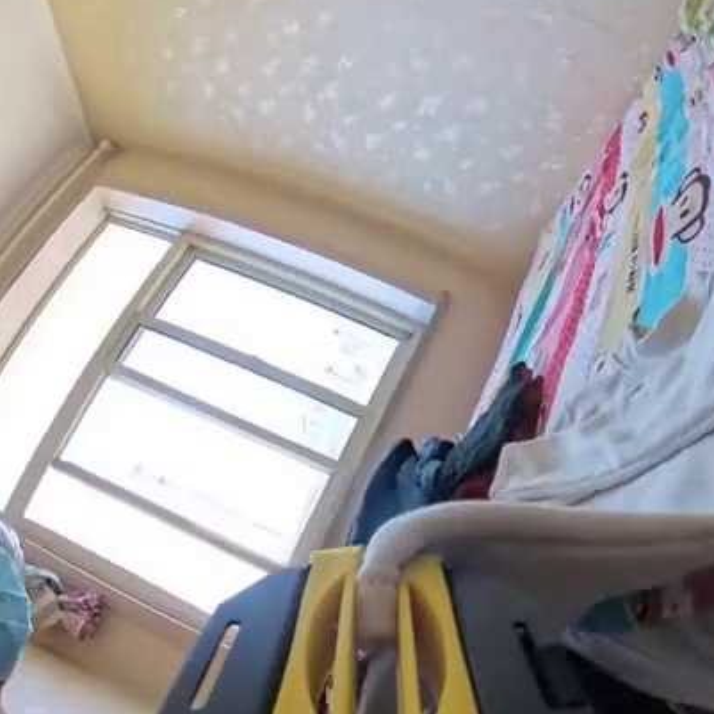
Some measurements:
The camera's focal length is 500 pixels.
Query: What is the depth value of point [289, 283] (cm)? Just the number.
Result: 265.9
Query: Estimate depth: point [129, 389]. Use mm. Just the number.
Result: 2334
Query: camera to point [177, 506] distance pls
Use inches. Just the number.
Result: 80.3
